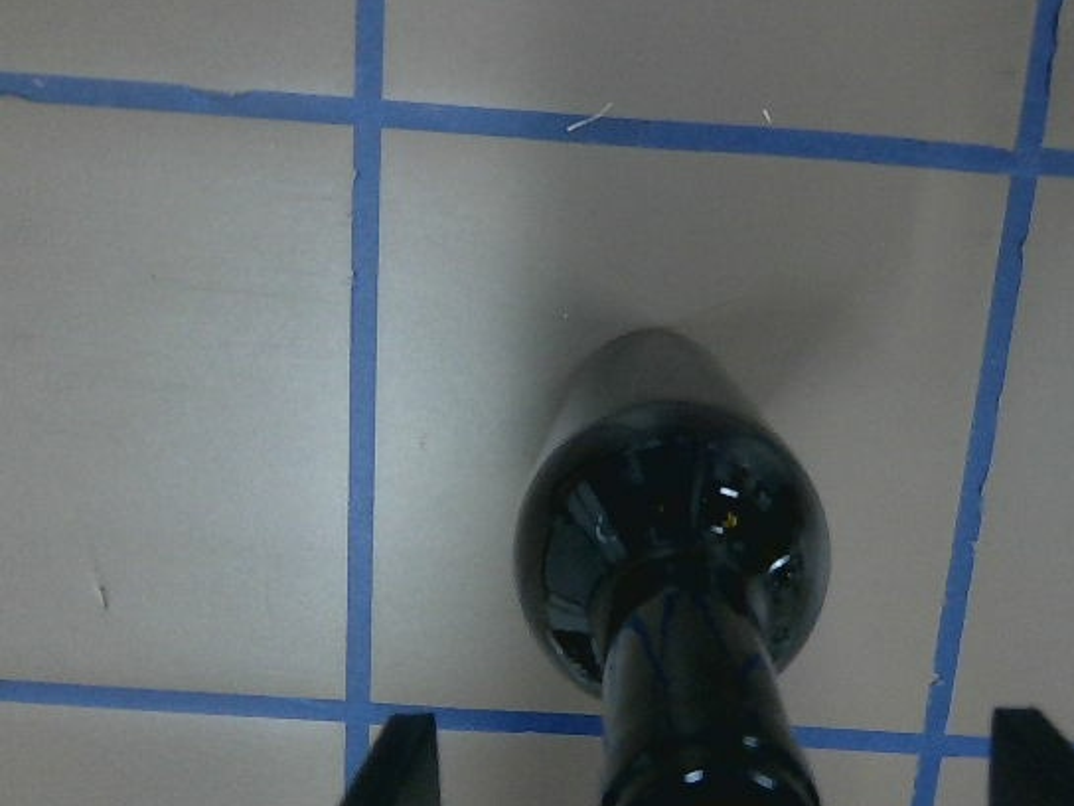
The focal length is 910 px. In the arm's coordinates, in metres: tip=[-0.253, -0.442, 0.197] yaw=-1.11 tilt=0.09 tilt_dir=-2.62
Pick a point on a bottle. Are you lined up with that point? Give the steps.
Bottle: pixel (674, 540)
Where the gripper would land: (666, 451)
Gap right in the picture ≈ -0.005 m
Gap up in the picture ≈ 0.026 m (measured in the arm's xy plane; from this camera angle, the point appears below the landing spot)
Picture right, in the arm's axes = (cos(yaw), sin(yaw)) = (cos(-1.11), sin(-1.11)) = (0.445, -0.896)
Picture up, in the arm's axes = (-sin(yaw), cos(yaw)) = (0.896, 0.445)
Move = gap right × picture right + gap up × picture up = -0.005 × (0.445, -0.896) + 0.026 × (0.896, 0.445) = (0.021, 0.016) m
New position = tip + move = (-0.253, -0.442) + (0.021, 0.016) = (-0.232, -0.426) m
Length of the move = √(0.021² + 0.016²) = 0.026 m
Lined up (within 0.02 m)? 0.026 ≥ 0.02, so no
